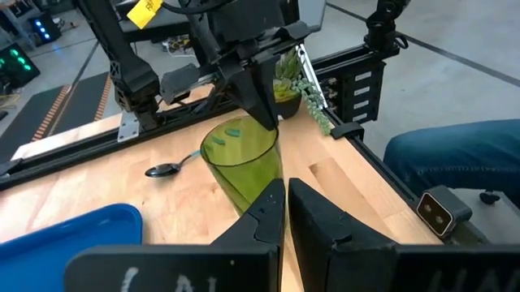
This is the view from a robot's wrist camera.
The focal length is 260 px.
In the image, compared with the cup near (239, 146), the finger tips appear lower.
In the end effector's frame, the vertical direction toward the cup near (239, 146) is down.
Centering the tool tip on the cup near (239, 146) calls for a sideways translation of 3.6 centimetres to the left.
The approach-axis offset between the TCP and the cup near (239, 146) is 18.0 centimetres.
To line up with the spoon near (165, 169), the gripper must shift left.
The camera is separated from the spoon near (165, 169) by 50.2 centimetres.
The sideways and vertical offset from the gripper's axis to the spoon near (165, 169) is 19.6 centimetres to the left and 15.4 centimetres down.
